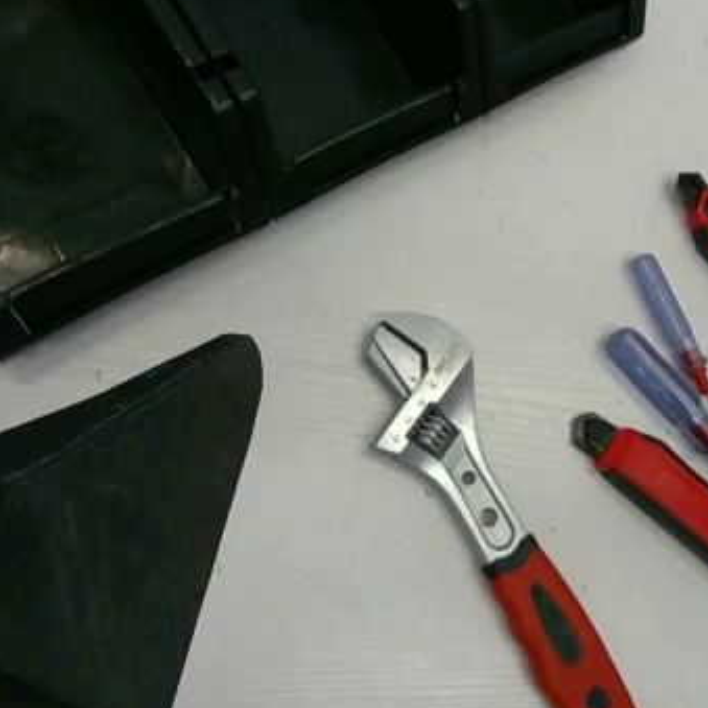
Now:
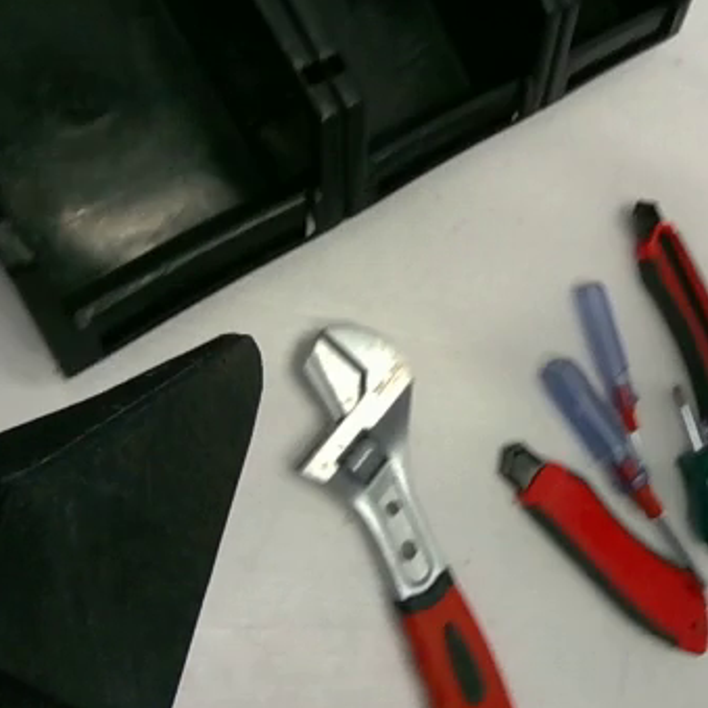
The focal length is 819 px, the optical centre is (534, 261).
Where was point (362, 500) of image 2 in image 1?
[438, 470]
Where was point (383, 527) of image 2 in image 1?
[461, 495]
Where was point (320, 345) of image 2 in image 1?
[380, 332]
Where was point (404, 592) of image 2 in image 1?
[488, 556]
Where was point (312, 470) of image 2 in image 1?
[385, 444]
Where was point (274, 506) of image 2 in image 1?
[357, 479]
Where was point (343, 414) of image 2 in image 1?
[409, 392]
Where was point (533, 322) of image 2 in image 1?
[583, 297]
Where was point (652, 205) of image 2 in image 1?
[694, 176]
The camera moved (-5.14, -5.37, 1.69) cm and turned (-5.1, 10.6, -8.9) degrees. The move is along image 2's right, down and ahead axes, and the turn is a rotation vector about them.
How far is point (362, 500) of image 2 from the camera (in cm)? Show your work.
In image 1: (438, 470)
Lens distortion: small
Without the rotation = (438, 470) rotated by (5.1, -10.6, 8.9) degrees = (256, 372)
Shift in y = 372 - 500 = -128 px
Pixels from centre = 372 - 261 = 111 px
Depth = (focal length · move down - pixels from centre · move ahead) / shift = (819 · (-5.37) - 111 · 1.69) / (-128) = (-4398.03 - 187.59) / (-128) = -4585.62 / (-128) = 35.8 cm
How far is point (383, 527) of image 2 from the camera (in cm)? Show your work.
In image 1: (461, 495)
Lens distortion: small
Without the rotation = (461, 495) rotated by (5.1, -10.6, 8.9) degrees = (277, 399)
Shift in y = 399 - 527 = -128 px
Pixels from centre = 399 - 261 = 138 px
Depth = (focal length · move down - pixels from centre · move ahead) / shift = (819 · (-5.37) - 138 · 1.69) / (-128) = (-4398.03 - 233.22) / (-128) = -4631.25 / (-128) = 36.2 cm
